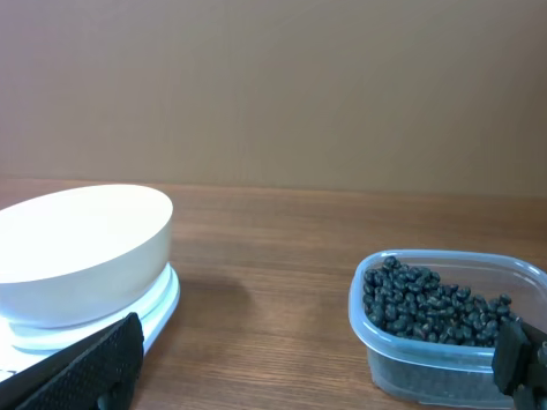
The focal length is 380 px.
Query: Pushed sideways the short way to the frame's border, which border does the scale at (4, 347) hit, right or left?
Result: Left.
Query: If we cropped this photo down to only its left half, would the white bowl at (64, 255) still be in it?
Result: Yes.
